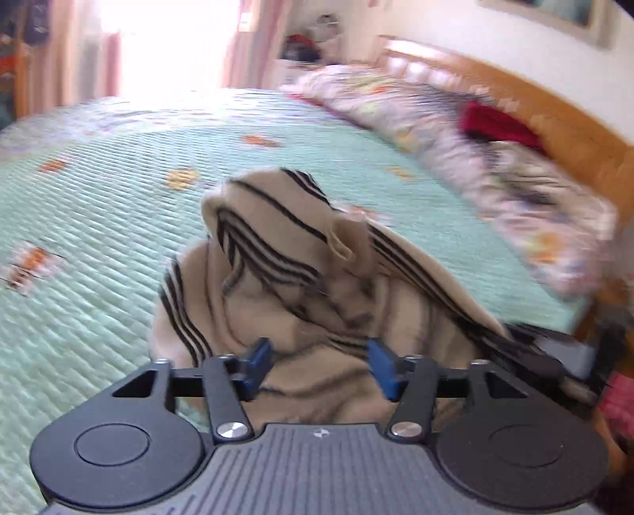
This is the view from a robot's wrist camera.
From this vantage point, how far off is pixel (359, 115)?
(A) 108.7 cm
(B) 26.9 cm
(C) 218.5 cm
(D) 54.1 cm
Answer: A
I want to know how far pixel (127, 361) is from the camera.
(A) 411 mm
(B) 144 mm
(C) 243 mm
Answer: C
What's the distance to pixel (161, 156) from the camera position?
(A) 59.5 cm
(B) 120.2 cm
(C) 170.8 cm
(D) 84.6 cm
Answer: A
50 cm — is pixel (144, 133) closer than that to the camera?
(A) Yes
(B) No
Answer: B
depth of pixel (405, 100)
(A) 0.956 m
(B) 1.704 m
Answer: A
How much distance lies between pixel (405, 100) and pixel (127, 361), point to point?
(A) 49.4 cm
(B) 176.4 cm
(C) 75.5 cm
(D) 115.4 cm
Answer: D
